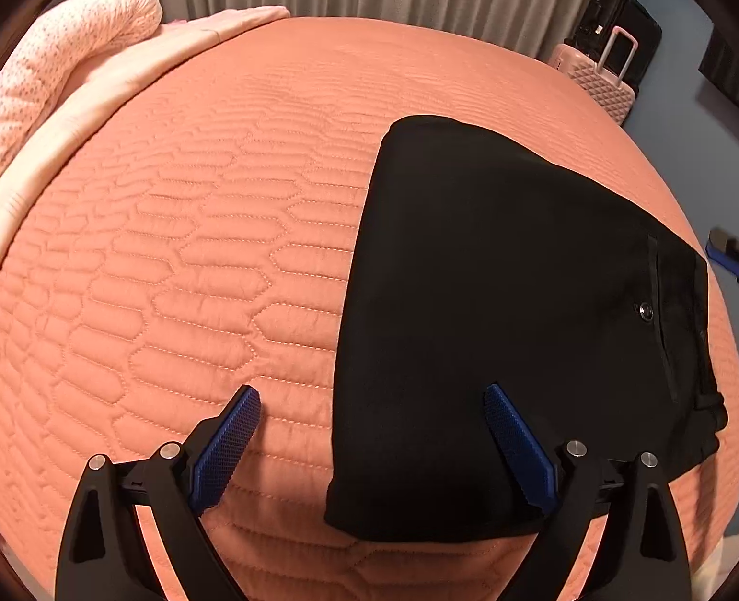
(1) How far into the scene is pixel (588, 113), counting from the camera? Answer in a sentence.
Solution: From the lens, pixel (588, 113) is about 19.8in away.
(2) Can you tell me which is farther away, pixel (266, 243) or pixel (394, 321)? Answer in a sentence.
Solution: For pixel (266, 243) versus pixel (394, 321), the deeper object is pixel (266, 243).
(3) How much distance separates the camera from pixel (230, 212)? Answer in a sentence.
Solution: The depth at pixel (230, 212) is 7.6in.
(4) Give me the range from the camera to pixel (564, 314). Answer in a sentence.
Solution: The camera is separated from pixel (564, 314) by 5.7in.
